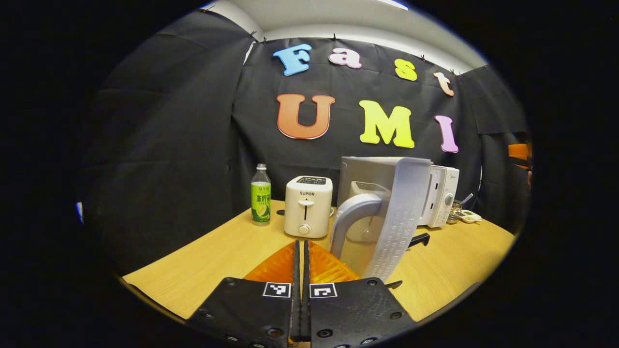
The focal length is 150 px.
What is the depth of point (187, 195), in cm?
51.5
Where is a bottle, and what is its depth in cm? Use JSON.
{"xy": [261, 182], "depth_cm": 39.9}
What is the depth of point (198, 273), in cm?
17.0
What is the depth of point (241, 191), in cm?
75.9
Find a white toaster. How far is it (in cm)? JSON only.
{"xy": [308, 189], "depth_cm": 35.6}
